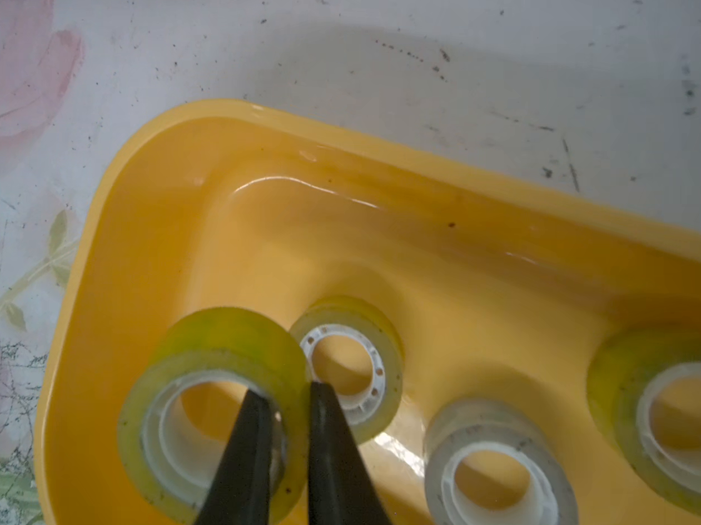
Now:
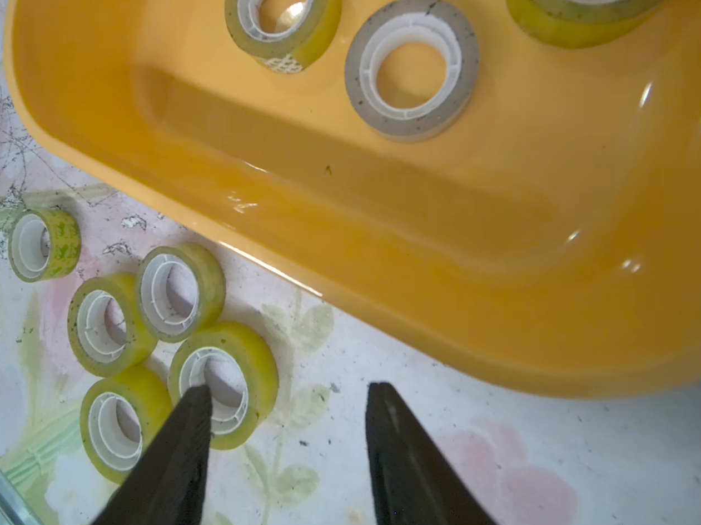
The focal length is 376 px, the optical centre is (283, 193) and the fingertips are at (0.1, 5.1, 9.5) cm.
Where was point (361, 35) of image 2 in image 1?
[442, 437]
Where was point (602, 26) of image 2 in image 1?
out of view
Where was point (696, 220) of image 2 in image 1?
out of view
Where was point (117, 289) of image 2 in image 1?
out of view
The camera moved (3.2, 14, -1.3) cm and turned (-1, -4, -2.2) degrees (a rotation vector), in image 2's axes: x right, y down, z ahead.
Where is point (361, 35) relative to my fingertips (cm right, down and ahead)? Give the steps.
In image 1: (442, 437)
Lens distortion: small
Without the rotation = (442, 437) rotated by (1, 4, 2.2) degrees = (462, 442)
Shift in y = 442 − 35 = 407 px
Pixels from centre = 442 − 193 = 249 px
Depth = (focal length × move down − pixels from centre × move ahead) ÷ shift = (376 × 14 − 249 × (-1.3)) ÷ 407 = (5264 − (-323.7)) ÷ 407 = 5587.7 ÷ 407 = 13.7 cm
Right of the camera ≈ 2.8 cm
Down from the camera ≈ -5.4 cm
From the fingertips = (right, down, depth) − fingertips = (2.8, -5.4, 13.7) − (0.1, 5.1, 9.5) = (2.7, -10.5, 4.2) cm
Would the fingertips close on that exact spot? no
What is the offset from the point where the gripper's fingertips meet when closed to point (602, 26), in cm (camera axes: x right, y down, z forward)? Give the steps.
In image 1: out of view, so can't triangulate
Estimated depth ≈ 11.6 cm
Right of the camera ≈ 9.9 cm
Down from the camera ≈ -4.8 cm
From the fingertips = (right, down, depth) − fingertips = (9.9, -4.8, 11.6) − (0.1, 5.1, 9.5) = (9.8, -9.9, 2.1) cm
Would the fingertips close on that exact spot? no
